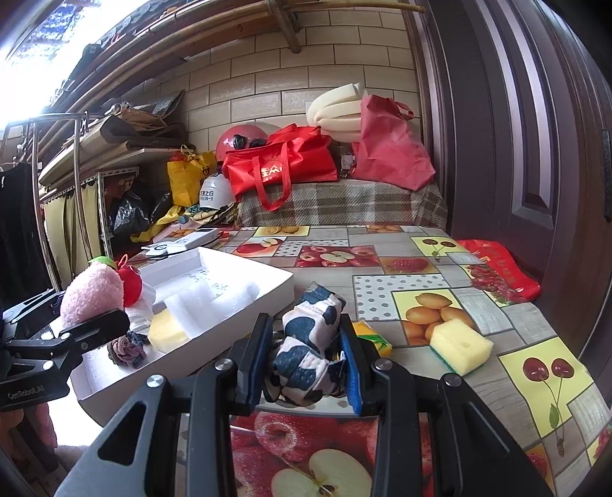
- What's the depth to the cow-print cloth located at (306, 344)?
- 9.3 cm
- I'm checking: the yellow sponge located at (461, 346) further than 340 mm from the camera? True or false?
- false
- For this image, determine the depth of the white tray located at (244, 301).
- 25.2 cm
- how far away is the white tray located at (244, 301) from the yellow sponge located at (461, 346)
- 23.0 cm
